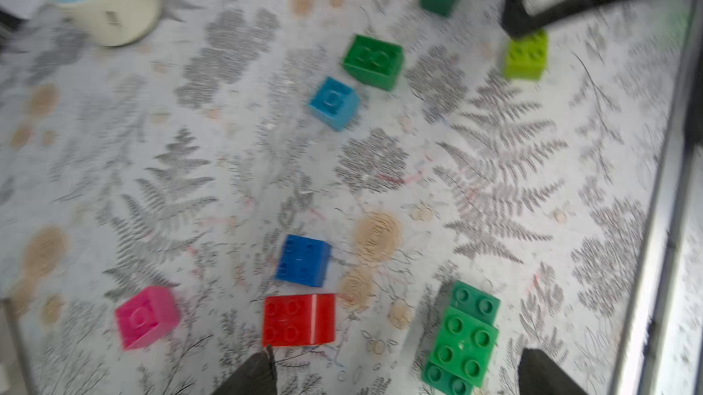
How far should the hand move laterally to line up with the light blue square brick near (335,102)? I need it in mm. 48 millimeters to the left.
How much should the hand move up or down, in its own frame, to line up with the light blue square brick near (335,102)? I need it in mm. 28 millimeters up.
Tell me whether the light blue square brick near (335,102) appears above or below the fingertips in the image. Above.
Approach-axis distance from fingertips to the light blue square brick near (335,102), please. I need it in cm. Around 21.0 centimeters.
